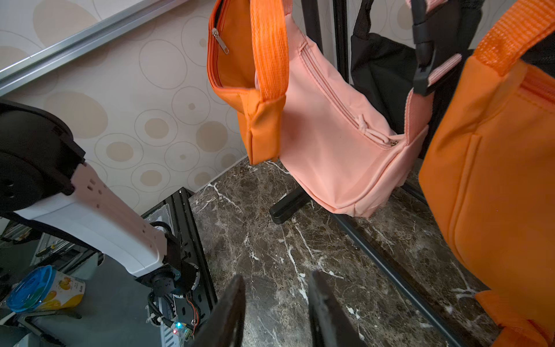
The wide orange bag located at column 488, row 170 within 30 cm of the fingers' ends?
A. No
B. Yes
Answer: B
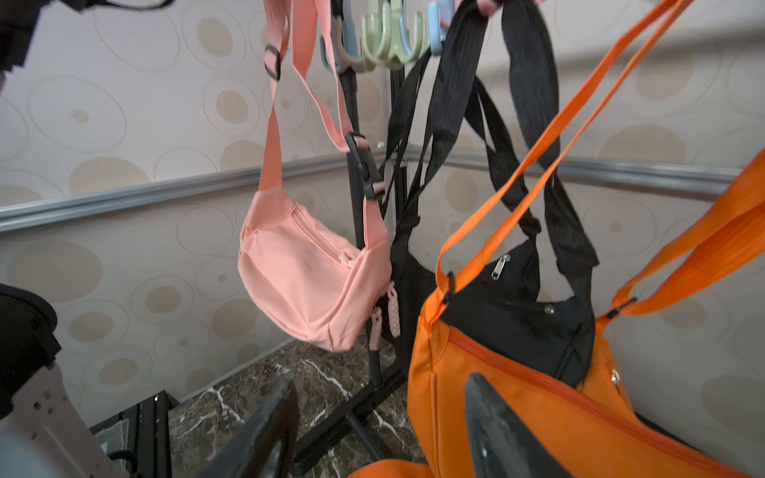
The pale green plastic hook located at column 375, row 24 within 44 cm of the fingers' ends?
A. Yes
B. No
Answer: A
